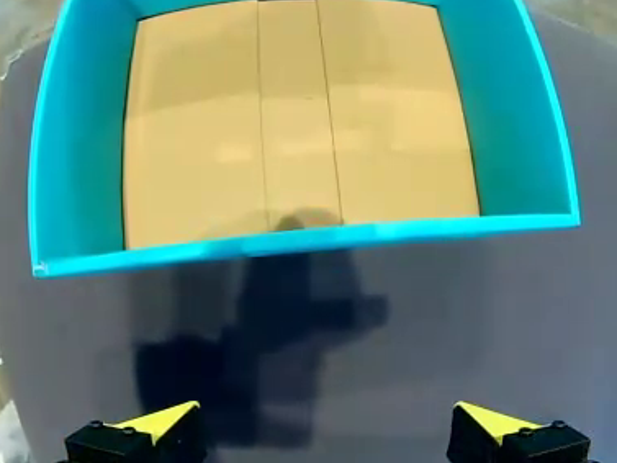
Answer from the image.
more remote of point <323, 452> and the shoebox at <300, 238> = Point <323, 452>
point <603, 169> distance to camera = 34.8 cm
point <143, 380> distance from viewpoint = 30.2 cm
point <393, 53> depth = 33.4 cm
point <455, 31> rearward offset from point <102, 79> = 5.4 cm
distance camera to point <427, 314> = 32.0 cm
dist the shoebox at <300, 238> to point <393, 53> = 26.9 cm
real distance point <603, 169> to point <102, 79> = 60.3 cm
